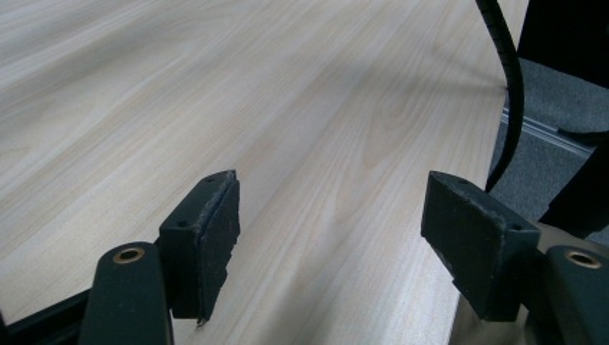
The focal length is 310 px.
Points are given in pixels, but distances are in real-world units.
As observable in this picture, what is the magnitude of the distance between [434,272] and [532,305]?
8.8 cm

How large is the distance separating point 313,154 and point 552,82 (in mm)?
1611

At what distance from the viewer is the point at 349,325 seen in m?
0.134

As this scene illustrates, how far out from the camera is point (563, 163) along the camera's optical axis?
3.471ft

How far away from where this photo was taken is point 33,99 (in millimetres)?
191

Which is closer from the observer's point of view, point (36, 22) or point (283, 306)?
point (283, 306)

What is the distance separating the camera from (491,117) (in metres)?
0.226

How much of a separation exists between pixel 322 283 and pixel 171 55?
7.66 inches

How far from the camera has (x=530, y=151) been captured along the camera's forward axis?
42.24 inches

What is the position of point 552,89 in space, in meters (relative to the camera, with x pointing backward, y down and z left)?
(-1.300, -0.346, -1.051)

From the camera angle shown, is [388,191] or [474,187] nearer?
[474,187]

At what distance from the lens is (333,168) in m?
0.183

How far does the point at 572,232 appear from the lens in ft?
1.267

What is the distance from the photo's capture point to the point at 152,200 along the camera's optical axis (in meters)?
0.160

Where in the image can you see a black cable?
(514, 88)

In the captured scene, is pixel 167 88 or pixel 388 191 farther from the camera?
pixel 167 88

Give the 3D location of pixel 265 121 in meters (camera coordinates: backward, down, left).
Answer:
(-0.200, -0.032, 0.024)

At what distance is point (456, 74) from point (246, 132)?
0.591ft
